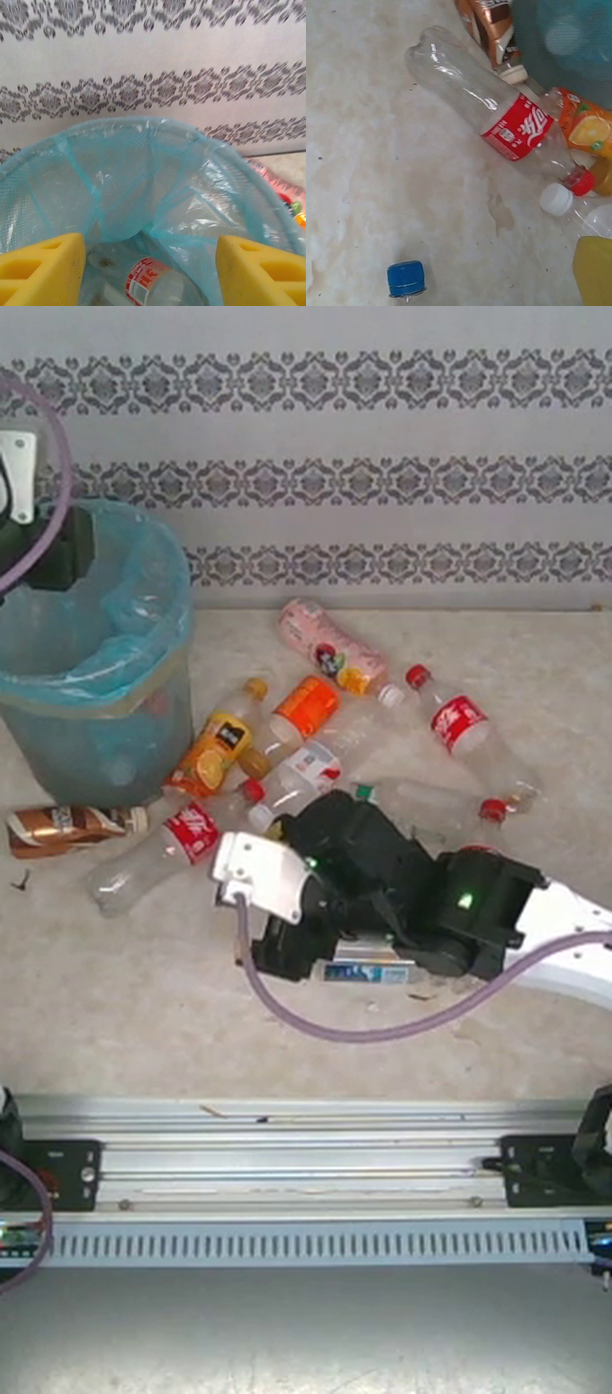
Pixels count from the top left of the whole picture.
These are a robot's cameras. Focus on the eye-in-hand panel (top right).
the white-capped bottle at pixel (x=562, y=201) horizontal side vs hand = right
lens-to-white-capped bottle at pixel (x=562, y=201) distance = 32 centimetres
